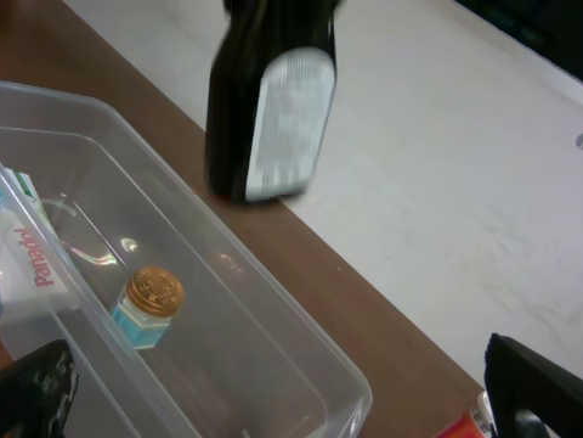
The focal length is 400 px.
Prompt: How far away from the viewer does the spot at pixel x=457, y=269 sit?
Response: 23.1 in

Prompt: i need the depth for the spot at pixel x=464, y=29
Response: 21.0 in

Prompt: If you stretched a string from the spot at pixel x=94, y=61 straight to the spot at pixel x=111, y=119, how long would it be?
Response: 17.2 in

Prompt: Which is closest to the camera between the spot at pixel x=79, y=280 and the spot at pixel x=94, y=61?
Response: the spot at pixel x=79, y=280

